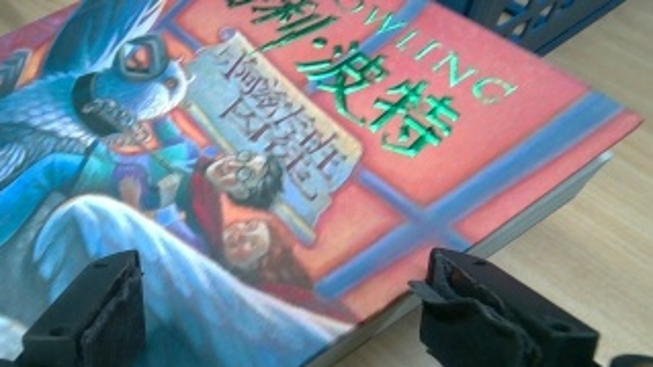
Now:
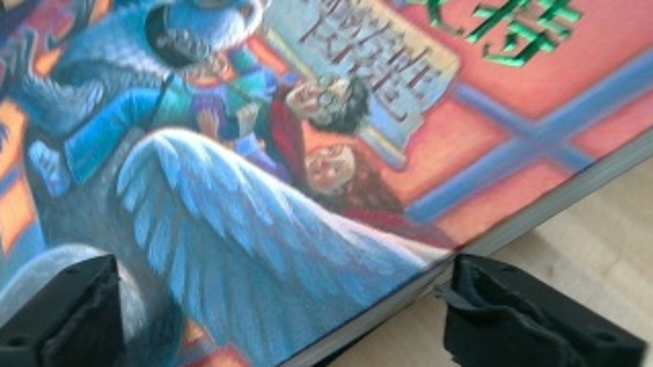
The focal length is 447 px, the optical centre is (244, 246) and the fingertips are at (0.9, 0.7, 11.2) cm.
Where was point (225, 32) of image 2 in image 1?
[150, 103]
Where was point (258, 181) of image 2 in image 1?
[178, 252]
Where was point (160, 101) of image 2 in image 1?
[83, 167]
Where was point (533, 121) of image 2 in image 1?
[423, 207]
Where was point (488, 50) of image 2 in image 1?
[386, 139]
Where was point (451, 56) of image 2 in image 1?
[355, 142]
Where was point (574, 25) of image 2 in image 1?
[454, 123]
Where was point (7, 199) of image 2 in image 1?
out of view
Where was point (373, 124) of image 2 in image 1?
[287, 201]
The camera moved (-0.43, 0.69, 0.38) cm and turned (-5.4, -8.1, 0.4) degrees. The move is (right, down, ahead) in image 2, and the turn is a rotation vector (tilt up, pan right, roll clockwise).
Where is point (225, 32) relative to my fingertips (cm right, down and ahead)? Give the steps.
In image 1: (150, 103)
Lens distortion: small
Without the rotation = (150, 103) rotated by (5.4, 8.1, -0.4) degrees = (211, 59)
Shift in y = 59 - 32 = 27 px
Pixels from centre = 59 - 246 = -187 px
Depth = (focal length × move down - pixels from centre × move ahead) / shift = (447 × 0.69 - (-187) × 0.38) / 27 = (308.43 - (-71.06)) / 27 = 379.49 / 27 = 14.1 cm
Right of the camera = (x - centre x) × depth / focal length = (225 - 244) × 14.1 / 447 = -0.6 cm
Down from the camera = (y - centre y) × depth / focal length = (32 - 246) × 14.1 / 447 = -6.8 cm
Offset = (right, down, depth) - fingertips = (-0.6, -6.8, 14.1) - (0.9, 0.7, 11.2) = (-1.5, -7.5, 2.9) cm
Between the fingers? no
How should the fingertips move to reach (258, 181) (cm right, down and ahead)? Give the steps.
In image 1: (178, 252)
Lens distortion: small
Without the rotation = (178, 252) rotated by (5.4, 8.1, -0.4) degrees = (242, 210)
Shift in y = 210 - 181 = 29 px
Pixels from centre = 210 - 246 = -36 px
Depth = (focal length × move down - pixels from centre × move ahead) / shift = (447 × 0.69 - (-36) × 0.38) / 29 = (308.43 - (-13.68)) / 29 = 322.11 / 29 = 11.1 cm
Right of the camera = (x - centre x) × depth / focal length = (258 - 244) × 11.1 / 447 = 0.3 cm
Down from the camera = (y - centre y) × depth / focal length = (181 - 246) × 11.1 / 447 = -1.6 cm
Offset = (right, down, depth) - fingertips = (0.3, -1.6, 11.1) - (0.9, 0.7, 11.2) = (-0.6, -2.3, -0.1) cm
Between the fingers? no
